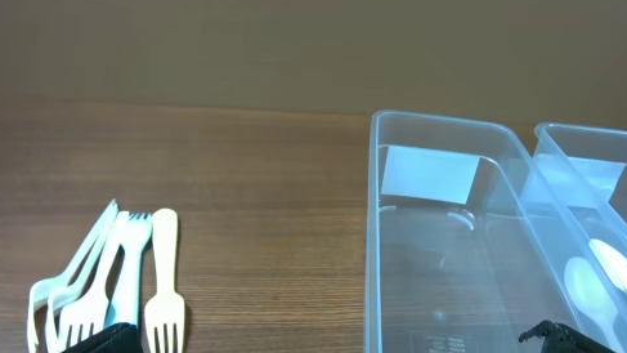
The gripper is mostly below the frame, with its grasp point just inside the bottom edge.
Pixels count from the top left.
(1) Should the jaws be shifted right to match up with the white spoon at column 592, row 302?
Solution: yes
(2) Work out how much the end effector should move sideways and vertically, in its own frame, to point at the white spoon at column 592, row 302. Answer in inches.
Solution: Shift 6.8 inches right and 4.7 inches down.
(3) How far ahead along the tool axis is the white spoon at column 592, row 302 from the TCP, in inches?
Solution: 6.1 inches more.
